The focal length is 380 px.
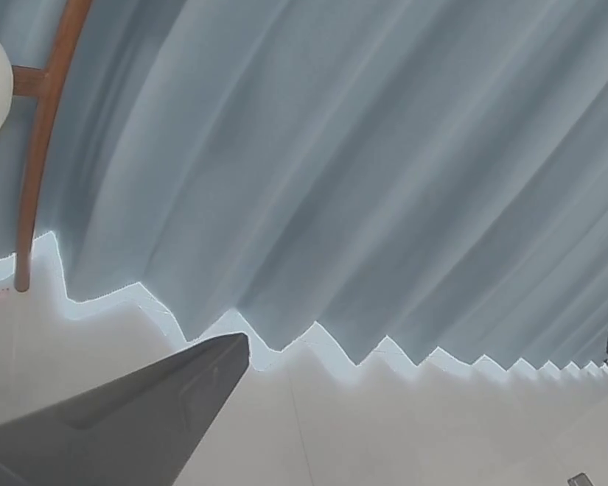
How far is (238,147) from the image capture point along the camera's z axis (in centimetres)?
54.8

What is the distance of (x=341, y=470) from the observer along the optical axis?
694 millimetres

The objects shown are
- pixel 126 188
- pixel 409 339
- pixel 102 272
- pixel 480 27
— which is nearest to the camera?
pixel 480 27

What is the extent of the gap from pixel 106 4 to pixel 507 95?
62.1 centimetres

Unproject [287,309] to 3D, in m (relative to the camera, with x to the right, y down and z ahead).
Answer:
(-0.034, 0.125, 0.745)

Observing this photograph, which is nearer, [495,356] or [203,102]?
[203,102]

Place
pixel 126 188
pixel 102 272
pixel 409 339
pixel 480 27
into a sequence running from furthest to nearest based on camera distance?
pixel 409 339 > pixel 102 272 > pixel 126 188 > pixel 480 27

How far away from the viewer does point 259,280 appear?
755 mm

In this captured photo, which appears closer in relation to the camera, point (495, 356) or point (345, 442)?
point (345, 442)

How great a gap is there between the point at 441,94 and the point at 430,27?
4.17 inches

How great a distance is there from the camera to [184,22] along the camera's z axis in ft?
1.267

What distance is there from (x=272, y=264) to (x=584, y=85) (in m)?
0.653

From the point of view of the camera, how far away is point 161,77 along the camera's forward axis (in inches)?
16.90

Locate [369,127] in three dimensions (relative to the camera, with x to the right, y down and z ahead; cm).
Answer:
(9.8, -17.7, 57.1)

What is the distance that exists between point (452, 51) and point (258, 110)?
0.295 m

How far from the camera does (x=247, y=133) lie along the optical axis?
0.535 m

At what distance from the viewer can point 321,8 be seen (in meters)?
0.434

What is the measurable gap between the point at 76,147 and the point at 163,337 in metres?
0.365

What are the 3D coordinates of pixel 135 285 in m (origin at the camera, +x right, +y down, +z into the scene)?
(-0.319, 0.087, 0.742)

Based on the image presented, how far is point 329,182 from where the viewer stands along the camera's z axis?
63.1 cm

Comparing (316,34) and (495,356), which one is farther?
(495,356)

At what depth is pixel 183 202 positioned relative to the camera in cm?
62.5

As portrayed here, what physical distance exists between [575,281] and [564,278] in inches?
2.32
